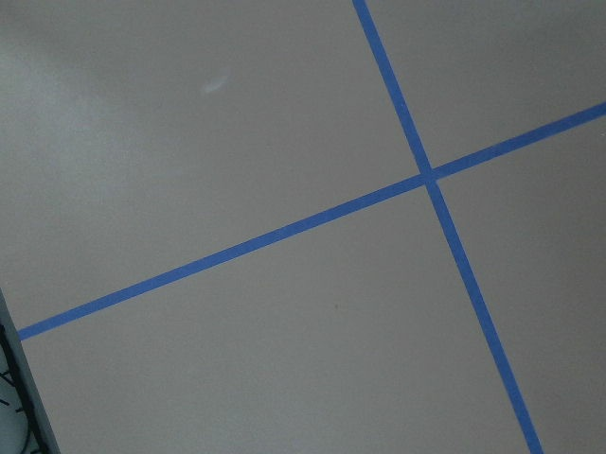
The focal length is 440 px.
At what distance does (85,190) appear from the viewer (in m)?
0.401

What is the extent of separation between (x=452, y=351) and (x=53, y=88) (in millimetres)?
425

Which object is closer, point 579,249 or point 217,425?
point 579,249

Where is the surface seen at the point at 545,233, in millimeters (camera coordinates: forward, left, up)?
(361, -200, -4)

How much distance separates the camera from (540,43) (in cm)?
36.0

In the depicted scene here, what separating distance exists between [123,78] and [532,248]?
15.13 inches

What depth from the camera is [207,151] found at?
389mm

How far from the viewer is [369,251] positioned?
0.376 m

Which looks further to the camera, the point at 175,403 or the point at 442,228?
the point at 175,403

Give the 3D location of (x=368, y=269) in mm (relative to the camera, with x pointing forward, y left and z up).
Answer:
(376, -56, -34)

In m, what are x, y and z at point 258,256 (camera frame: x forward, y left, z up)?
(0.385, 0.039, -0.025)

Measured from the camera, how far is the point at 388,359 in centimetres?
37.5

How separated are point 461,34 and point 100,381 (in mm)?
439

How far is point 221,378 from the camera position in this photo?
390mm

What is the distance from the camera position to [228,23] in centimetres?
38.6

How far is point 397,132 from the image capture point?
0.372 m

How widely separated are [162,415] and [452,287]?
28.0 cm

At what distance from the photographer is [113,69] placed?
0.397 metres

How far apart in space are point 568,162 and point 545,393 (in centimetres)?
19.2

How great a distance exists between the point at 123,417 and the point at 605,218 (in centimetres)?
45.0

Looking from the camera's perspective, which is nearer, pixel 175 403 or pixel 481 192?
pixel 481 192
